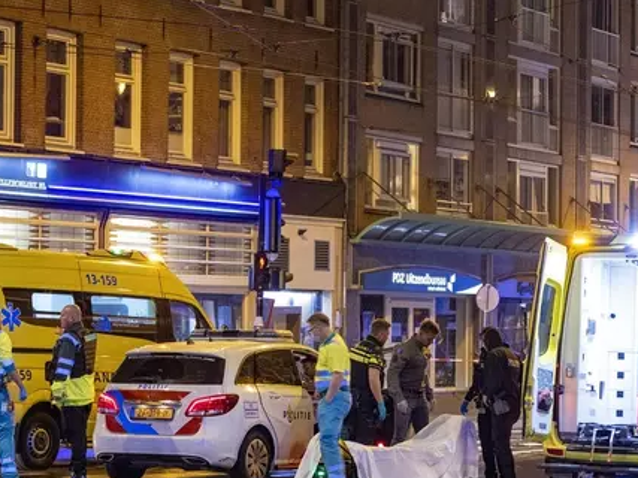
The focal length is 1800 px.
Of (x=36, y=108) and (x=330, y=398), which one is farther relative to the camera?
(x=36, y=108)

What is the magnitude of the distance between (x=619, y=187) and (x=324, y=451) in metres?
36.6

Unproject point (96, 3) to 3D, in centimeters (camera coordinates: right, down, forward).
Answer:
(-442, -467, 3567)

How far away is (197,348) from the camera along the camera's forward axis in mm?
18810

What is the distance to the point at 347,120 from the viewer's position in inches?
1656

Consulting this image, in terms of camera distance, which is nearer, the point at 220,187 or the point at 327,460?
the point at 327,460

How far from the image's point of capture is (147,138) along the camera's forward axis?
3699 centimetres

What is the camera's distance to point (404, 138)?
144 feet

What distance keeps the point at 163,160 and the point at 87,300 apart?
1425 centimetres

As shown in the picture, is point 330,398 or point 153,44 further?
point 153,44

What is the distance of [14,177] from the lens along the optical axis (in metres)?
33.5

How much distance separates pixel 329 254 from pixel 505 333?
7.99 meters

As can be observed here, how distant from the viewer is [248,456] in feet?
61.1

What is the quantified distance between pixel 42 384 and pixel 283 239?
18.2m

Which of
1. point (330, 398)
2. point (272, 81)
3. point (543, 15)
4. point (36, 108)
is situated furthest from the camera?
point (543, 15)

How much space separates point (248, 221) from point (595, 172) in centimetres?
1479

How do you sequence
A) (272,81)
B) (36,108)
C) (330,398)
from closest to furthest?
(330,398) < (36,108) < (272,81)

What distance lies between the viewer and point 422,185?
44447mm

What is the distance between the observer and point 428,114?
146 ft

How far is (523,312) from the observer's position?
48.9 m

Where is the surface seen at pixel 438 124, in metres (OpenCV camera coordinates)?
(2.99, -2.86, 45.18)

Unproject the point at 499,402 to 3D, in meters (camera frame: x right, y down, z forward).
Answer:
(1.86, 1.69, 18.57)

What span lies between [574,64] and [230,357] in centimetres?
3277
